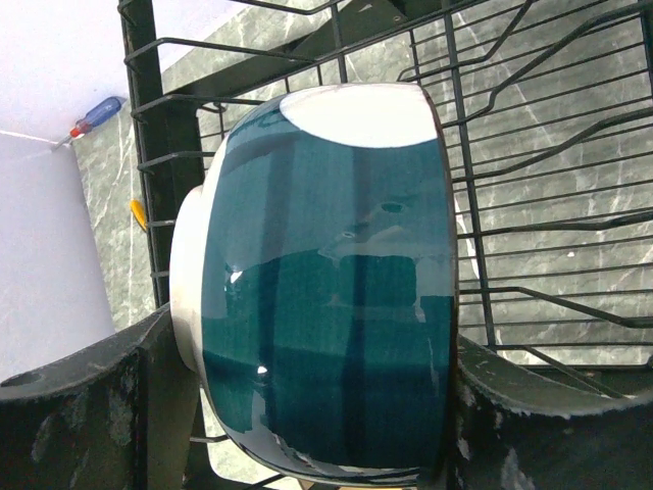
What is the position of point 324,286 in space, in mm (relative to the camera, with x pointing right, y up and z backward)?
(0, -8, -86)

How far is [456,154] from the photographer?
36.9cm

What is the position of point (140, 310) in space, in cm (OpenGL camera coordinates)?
(-25.1, -8.9, -58.9)

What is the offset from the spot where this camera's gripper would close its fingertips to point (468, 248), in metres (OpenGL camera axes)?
(0.126, 0.015, -0.217)

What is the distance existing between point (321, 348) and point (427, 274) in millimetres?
25

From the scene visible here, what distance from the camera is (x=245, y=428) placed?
0.09m

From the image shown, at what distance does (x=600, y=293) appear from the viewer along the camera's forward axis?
31.7 centimetres

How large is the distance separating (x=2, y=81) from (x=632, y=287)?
655 millimetres

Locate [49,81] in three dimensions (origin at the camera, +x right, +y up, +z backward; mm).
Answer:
(-331, 196, -520)

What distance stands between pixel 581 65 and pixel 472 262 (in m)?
0.17

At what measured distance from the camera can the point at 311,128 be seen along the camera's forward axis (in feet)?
0.32

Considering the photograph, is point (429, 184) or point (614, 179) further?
point (614, 179)

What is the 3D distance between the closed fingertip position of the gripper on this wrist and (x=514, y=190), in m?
0.26

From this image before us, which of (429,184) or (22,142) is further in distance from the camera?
(22,142)

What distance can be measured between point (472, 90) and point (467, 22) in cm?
5.4

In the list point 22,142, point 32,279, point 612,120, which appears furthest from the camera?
point 22,142

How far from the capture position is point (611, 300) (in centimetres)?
31.7

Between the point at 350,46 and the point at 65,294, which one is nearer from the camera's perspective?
the point at 350,46

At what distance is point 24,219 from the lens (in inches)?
23.22

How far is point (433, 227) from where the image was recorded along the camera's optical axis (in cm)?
8.7

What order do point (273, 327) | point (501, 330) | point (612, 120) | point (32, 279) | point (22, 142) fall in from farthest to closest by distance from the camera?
point (22, 142)
point (32, 279)
point (501, 330)
point (612, 120)
point (273, 327)

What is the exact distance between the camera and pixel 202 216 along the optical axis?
0.10 m

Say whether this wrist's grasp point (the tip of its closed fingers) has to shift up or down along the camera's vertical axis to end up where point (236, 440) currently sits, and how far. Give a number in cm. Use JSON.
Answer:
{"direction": "down", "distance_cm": 2.4}

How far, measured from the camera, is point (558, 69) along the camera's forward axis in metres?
0.32

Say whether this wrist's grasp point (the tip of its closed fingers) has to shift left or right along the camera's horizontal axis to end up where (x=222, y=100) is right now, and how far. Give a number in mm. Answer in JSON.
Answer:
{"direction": "left", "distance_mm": 99}

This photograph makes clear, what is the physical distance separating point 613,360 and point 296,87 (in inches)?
14.10
